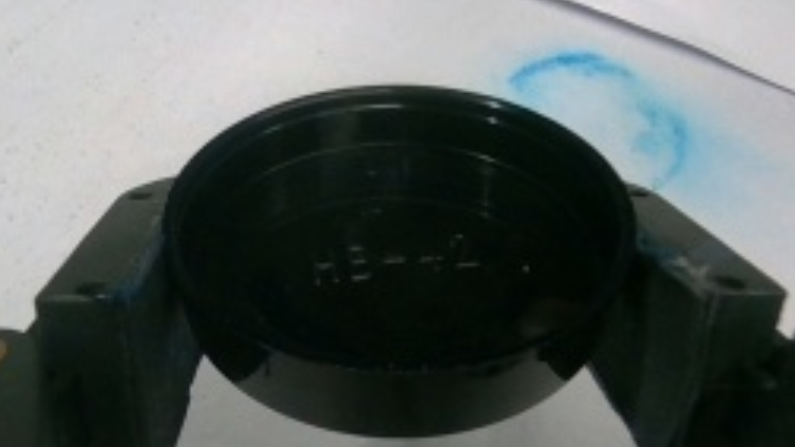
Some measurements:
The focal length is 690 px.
Tell me if the black round cap is wider than 8 centimeters.

no

The black round cap is how far from the camera?

about 10.7 centimeters

